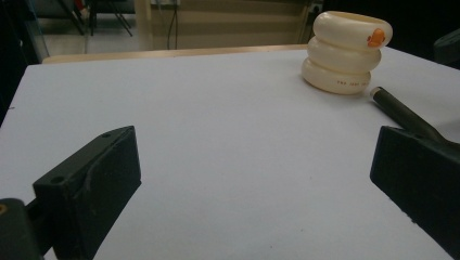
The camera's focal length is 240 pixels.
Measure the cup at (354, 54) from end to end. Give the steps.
True size ≈ 10.1 cm
Opposite edges: (308, 42), (379, 62)
Size in pixels = √((379 - 308)² + (62 - 42)²) = 74 px
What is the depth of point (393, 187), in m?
0.09
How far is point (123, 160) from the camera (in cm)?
7.8
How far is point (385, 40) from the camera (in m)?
0.30
